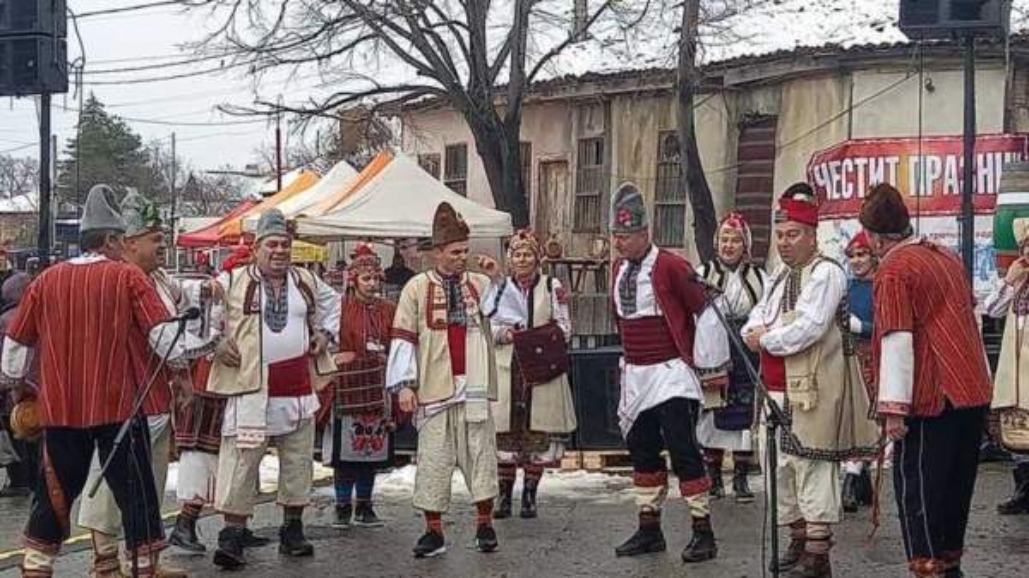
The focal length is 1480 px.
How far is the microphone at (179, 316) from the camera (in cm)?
670.5
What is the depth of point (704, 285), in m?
7.922
